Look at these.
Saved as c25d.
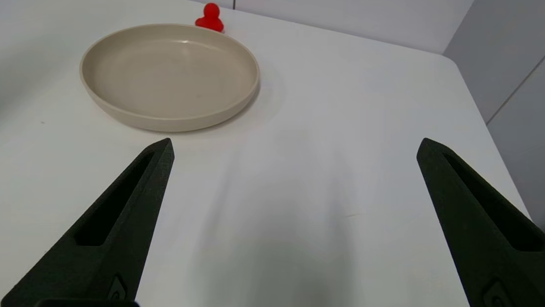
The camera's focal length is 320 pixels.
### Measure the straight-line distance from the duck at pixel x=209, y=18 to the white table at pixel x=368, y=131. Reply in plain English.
Just about 303mm.

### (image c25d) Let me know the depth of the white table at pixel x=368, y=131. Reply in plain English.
Maybe 409mm.

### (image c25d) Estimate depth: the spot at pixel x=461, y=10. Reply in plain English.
I'd estimate 565mm.

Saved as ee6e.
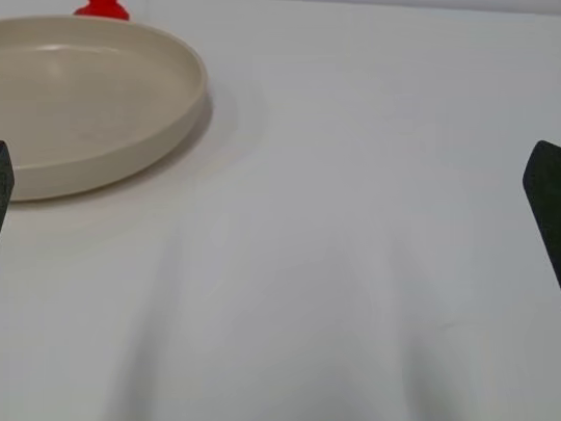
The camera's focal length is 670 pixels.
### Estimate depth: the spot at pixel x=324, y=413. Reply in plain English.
The depth is 238mm.

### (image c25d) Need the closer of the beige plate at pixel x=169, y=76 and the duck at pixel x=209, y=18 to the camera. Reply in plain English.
Should be the beige plate.

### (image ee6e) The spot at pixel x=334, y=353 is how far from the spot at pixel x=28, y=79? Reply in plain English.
That's roughly 297mm.

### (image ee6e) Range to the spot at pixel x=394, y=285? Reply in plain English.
It's about 299mm away.

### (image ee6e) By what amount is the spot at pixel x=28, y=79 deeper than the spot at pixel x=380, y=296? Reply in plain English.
By about 147mm.

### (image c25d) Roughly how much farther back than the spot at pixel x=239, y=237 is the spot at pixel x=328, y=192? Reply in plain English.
52mm behind.

